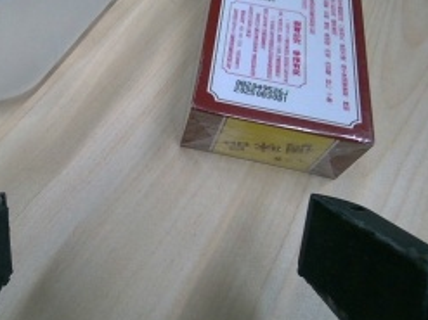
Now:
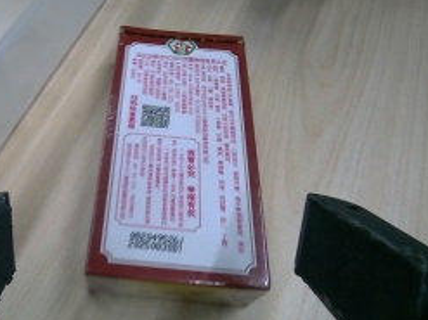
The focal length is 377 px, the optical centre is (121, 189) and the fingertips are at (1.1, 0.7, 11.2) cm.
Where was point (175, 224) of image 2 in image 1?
[281, 79]
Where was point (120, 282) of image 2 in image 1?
[222, 123]
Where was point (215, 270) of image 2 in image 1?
[319, 121]
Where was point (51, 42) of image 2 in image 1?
out of view
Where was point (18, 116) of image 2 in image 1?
out of view
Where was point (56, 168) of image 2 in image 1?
[150, 42]
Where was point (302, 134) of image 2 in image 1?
[401, 40]
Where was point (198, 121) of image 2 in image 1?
out of view
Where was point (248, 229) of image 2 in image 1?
[353, 92]
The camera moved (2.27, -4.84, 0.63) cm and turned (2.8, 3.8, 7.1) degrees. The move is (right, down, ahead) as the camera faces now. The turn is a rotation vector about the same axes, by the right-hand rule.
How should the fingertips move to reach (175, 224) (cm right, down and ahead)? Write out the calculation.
In image 1: (281, 79)
Lens distortion: small
Corrected for the turn = (281, 79) rotated by (-2.8, -3.8, -7.1) degrees = (237, 84)
Shift in y = 84 - 224 = -140 px
Pixels from centre = 84 - 189 = -105 px
Depth = (focal length * move down - pixels from centre * move ahead) / shift = (377 * (-4.84) - (-105) * 0.63) / (-140) = (-1824.68 - (-66.15)) / (-140) = -1758.53 / (-140) = 12.6 cm
Right of the camera = (x - centre x) * depth / focal length = (175 - 121) * 12.6 / 377 = 1.8 cm
Down from the camera = (y - centre y) * depth / focal length = (224 - 189) * 12.6 / 377 = 1.2 cm
From the fingertips = (right, down, depth) - fingertips = (1.8, 1.2, 12.6) - (1.1, 0.7, 11.2) = (0.7, 0.5, 1.4) cm
Between the fingers? maybe
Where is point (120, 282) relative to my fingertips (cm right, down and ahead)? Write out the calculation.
In image 1: (222, 123)
Lens distortion: small
Corrected for the turn = (222, 123) rotated by (-2.8, -3.8, -7.1) degrees = (187, 132)
Shift in y = 132 - 282 = -150 px
Pixels from centre = 132 - 189 = -57 px
Depth = (focal length * move down - pixels from centre * move ahead) / shift = (377 * (-4.84) - (-57) * 0.63) / (-150) = (-1824.68 - (-35.91)) / (-150) = -1788.77 / (-150) = 11.9 cm
Right of the camera = (x - centre x) * depth / focal length = (120 - 121) * 11.9 / 377 = 0.0 cm
Down from the camera = (y - centre y) * depth / focal length = (282 - 189) * 11.9 / 377 = 2.9 cm
From the fingertips = (right, down, depth) - fingertips = (0.0, 2.9, 11.9) - (1.1, 0.7, 11.2) = (-1.1, 2.2, 0.7) cm
Between the fingers? no
